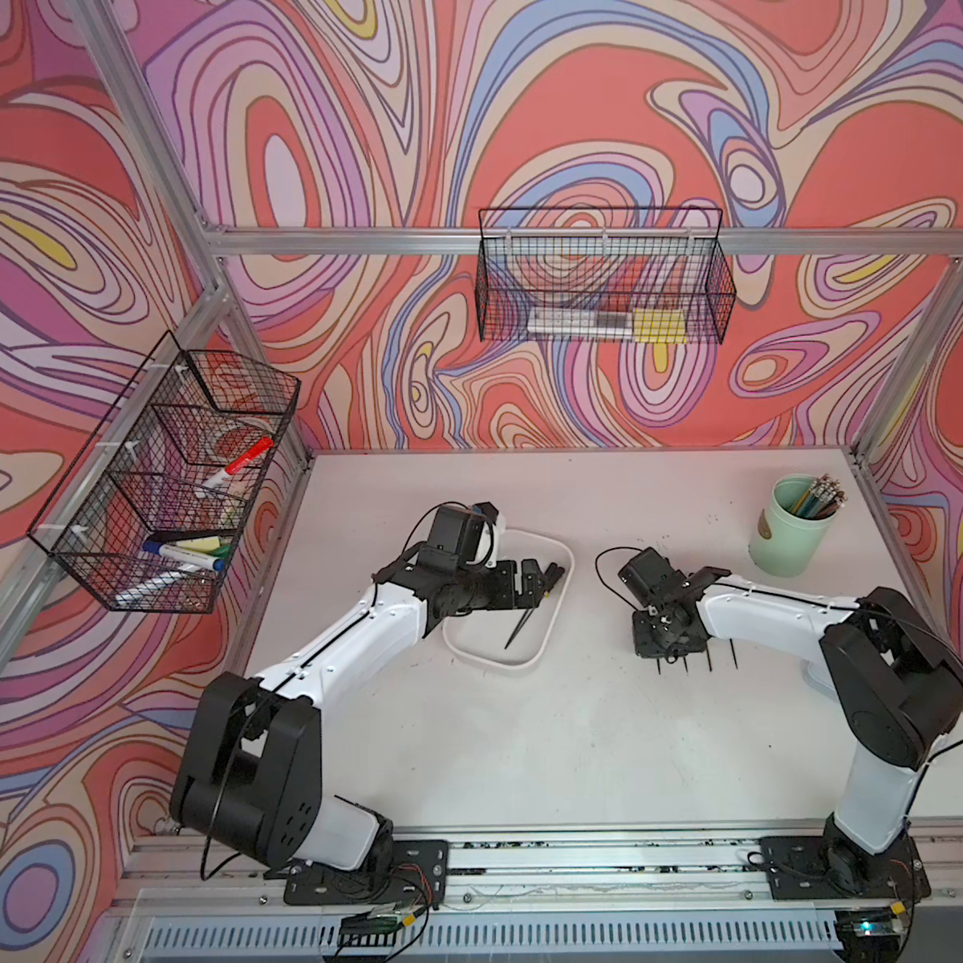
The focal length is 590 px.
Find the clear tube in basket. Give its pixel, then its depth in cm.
(606, 323), 83.4 cm
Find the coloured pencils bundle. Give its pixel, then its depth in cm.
(822, 497), 91.6 cm
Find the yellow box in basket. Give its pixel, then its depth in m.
(647, 318), 0.926 m
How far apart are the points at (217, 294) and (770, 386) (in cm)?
99.3
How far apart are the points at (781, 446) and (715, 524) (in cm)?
28.7
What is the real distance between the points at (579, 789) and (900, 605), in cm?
51.4
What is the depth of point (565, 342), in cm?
108.6
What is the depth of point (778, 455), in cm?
126.0
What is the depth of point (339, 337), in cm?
106.7
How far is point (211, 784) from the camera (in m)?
0.438
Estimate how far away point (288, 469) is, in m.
1.232
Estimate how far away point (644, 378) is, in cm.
114.3
